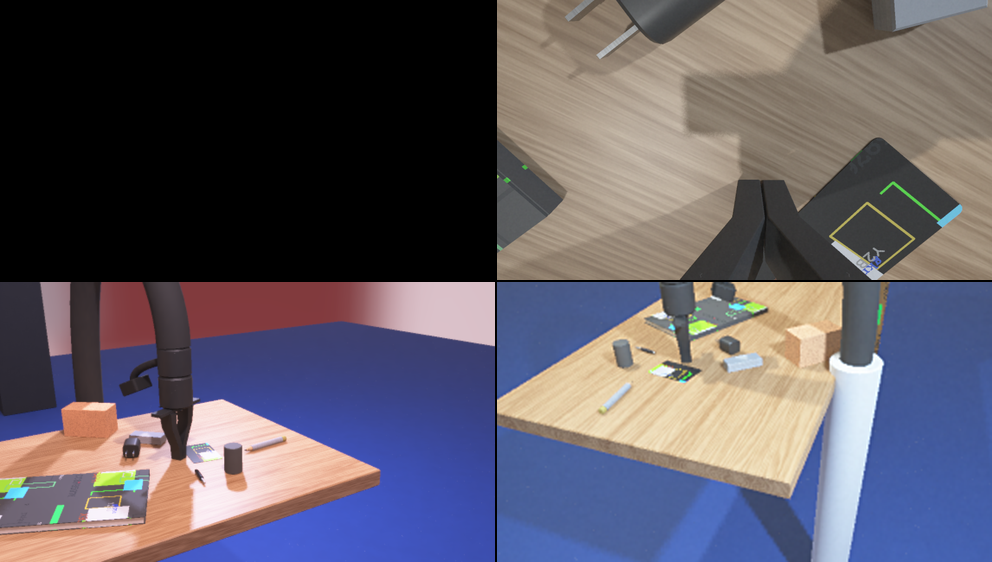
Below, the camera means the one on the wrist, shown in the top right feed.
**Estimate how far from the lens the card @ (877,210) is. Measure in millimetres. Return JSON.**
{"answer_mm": 134}

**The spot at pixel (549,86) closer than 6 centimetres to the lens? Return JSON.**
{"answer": false}

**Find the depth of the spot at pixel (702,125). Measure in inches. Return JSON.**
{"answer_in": 5}

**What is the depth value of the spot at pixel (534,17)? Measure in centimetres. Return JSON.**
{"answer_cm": 11}

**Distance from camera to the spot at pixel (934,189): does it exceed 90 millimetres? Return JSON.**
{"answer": true}

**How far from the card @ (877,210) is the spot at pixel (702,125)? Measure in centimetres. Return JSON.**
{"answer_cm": 8}

